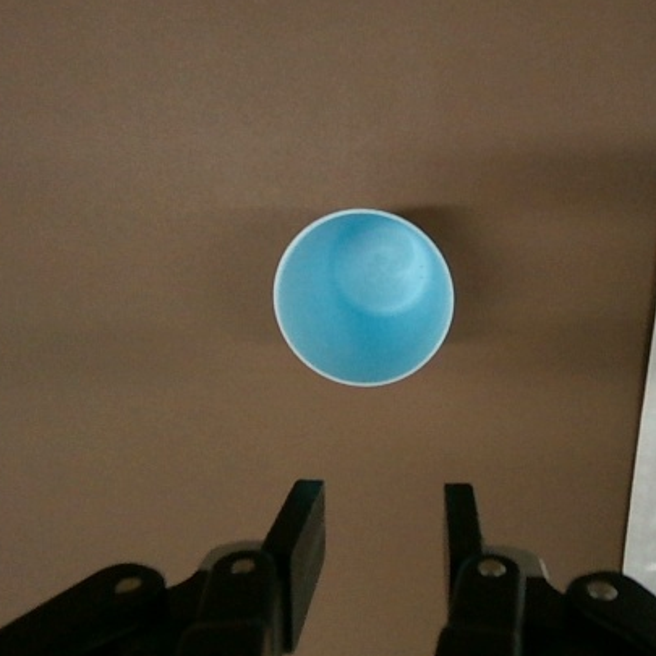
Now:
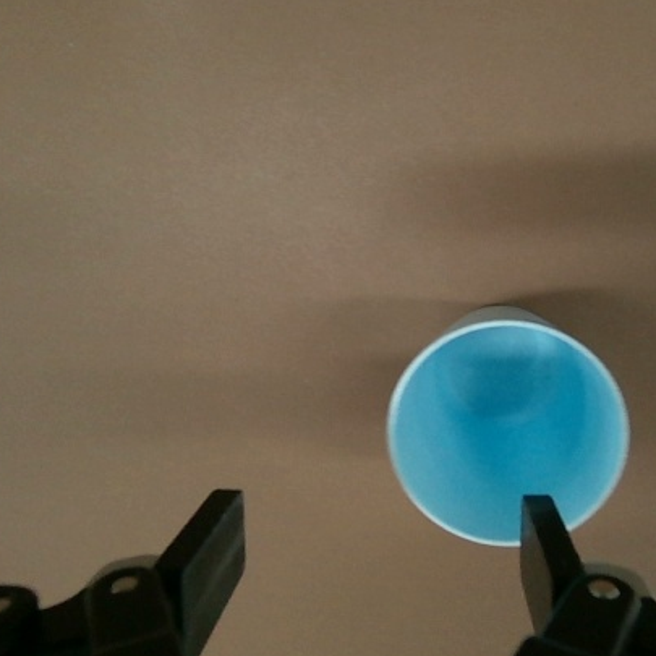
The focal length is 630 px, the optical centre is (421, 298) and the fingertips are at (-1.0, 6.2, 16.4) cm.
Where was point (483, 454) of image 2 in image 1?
[352, 328]
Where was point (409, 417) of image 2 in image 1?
[292, 284]
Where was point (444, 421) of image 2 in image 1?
[322, 294]
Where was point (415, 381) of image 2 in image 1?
[298, 252]
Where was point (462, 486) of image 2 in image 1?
[336, 348]
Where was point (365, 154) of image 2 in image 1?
[273, 87]
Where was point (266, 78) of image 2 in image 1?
[192, 21]
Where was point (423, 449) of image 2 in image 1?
[304, 313]
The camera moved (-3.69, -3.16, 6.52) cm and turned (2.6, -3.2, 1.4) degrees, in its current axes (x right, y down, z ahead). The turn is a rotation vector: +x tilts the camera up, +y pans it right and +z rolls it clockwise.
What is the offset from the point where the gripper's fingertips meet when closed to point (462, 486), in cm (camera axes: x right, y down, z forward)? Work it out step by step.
Match in image 1: (336, 348)
Lens distortion: small
Without the rotation = (336, 348) rotated by (-2.6, 3.2, -1.4) degrees = (373, 378)
Disparity in y = 378 - 486 = -108 px
Pixels from centre = 378 - 298 = 80 px
Depth = (focal length * move down - pixels from centre * move ahead) / disparity = (630 * (-3.16) - 80 * 6.52) / (-108) = (-1990.8 - 521.6) / (-108) = -2512.4 / (-108) = 23.3 cm
Right of the camera = (x - centre x) * depth / focal length = (462 - 421) * 23.3 / 630 = 1.5 cm
Down from the camera = (y - centre y) * depth / focal length = (486 - 298) * 23.3 / 630 = 7.0 cm
Offset = (right, down, depth) - fingertips = (1.5, 7.0, 23.3) - (-1.0, 6.2, 16.4) = (2.5, 0.8, 6.9) cm
Would closing now pinch that exact spot? no
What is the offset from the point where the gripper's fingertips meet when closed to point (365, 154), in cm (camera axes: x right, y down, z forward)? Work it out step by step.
Match in image 1: (273, 87)
Lens distortion: small
Without the rotation = (273, 87) rotated by (-2.6, 3.2, -1.4) degrees = (307, 124)
Disparity in x = 307 - 365 = -58 px
Pixels from centre = 307 - 421 = -114 px
Depth = (focal length * move right - pixels from centre * move ahead) / disparity = (630 * (-3.69) - (-114) * 6.52) / (-58) = (-2324.7 - (-743.28)) / (-58) = -1581.42 / (-58) = 27.3 cm
Right of the camera = (x - centre x) * depth / focal length = (365 - 421) * 27.3 / 630 = -2.4 cm
Down from the camera = (y - centre y) * depth / focal length = (154 - 298) * 27.3 / 630 = -6.2 cm
Offset = (right, down, depth) - fingertips = (-2.4, -6.2, 27.3) - (-1.0, 6.2, 16.4) = (-1.4, -12.4, 10.9) cm
Would closing now pinch that exact spot? no
